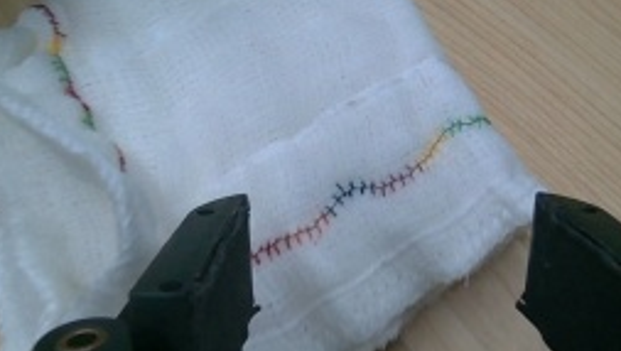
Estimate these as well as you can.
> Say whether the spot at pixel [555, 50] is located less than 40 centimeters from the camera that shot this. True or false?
True.
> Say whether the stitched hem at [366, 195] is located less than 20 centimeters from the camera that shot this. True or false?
True.
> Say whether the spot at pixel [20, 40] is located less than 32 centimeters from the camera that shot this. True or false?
True.
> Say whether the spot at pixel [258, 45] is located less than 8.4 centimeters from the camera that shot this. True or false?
False.
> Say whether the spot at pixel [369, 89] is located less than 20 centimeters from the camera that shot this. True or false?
True.
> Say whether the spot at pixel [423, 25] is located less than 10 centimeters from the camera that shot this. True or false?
False.
